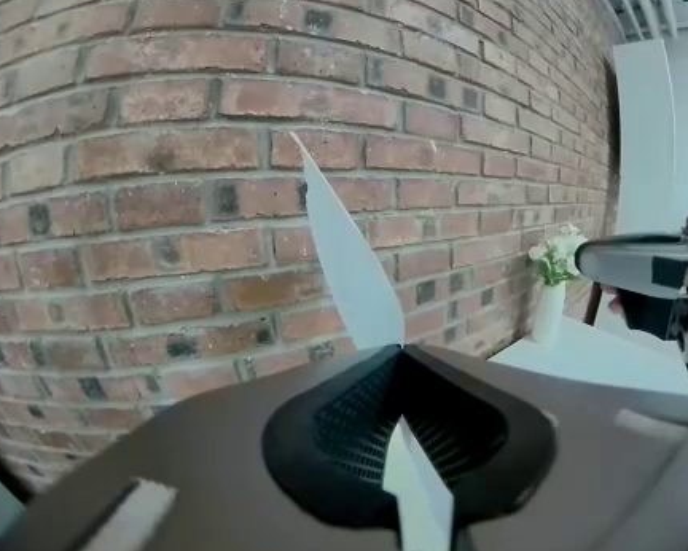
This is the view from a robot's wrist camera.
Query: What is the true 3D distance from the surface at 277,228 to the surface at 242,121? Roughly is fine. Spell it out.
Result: thirteen centimetres
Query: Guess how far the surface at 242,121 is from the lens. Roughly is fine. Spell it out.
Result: twenty-four centimetres
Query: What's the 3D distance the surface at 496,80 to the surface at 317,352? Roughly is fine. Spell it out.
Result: sixty centimetres
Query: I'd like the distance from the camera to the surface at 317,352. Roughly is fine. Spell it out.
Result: thirty-eight centimetres
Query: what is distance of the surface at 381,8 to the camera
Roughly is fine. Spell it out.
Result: twenty-two centimetres
